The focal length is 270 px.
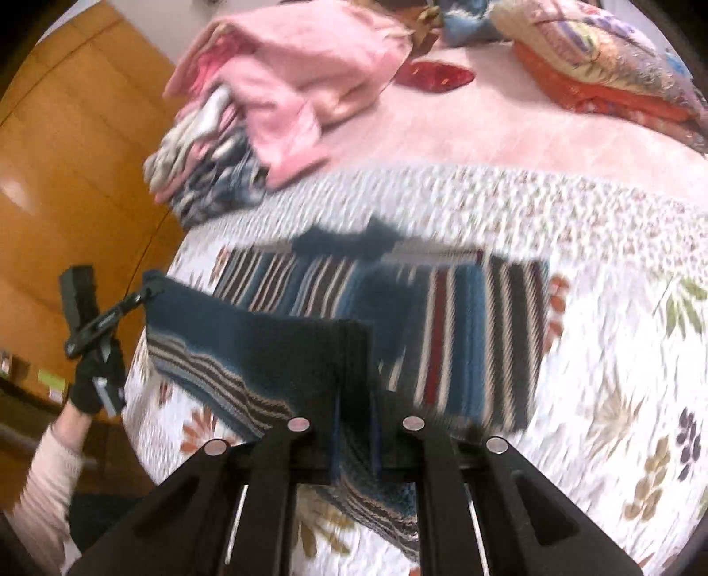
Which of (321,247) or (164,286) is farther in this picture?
(321,247)

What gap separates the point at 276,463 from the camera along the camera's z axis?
6.1cm

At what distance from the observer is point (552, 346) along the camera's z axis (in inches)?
8.61

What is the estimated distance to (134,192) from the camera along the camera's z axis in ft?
4.041

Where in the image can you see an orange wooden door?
(80, 177)

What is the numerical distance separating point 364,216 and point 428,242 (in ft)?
0.407

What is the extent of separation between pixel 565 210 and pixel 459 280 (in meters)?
0.193

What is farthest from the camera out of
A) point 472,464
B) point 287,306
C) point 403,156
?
point 403,156

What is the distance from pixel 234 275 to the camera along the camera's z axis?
1.632 ft

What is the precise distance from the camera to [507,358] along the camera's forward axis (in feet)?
0.751

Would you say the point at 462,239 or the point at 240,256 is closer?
the point at 462,239

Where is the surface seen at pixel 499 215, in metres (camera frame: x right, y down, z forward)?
(0.194, -0.115, 0.311)

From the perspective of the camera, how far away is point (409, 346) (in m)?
0.284

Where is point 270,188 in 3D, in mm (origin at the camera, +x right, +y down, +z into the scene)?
(-196, -262, 573)

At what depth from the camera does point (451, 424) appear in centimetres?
22.7

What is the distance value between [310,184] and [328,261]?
23.9 cm

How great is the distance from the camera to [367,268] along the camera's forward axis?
0.350m

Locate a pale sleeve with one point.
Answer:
[49,482]

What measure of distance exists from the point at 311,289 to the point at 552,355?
317 mm
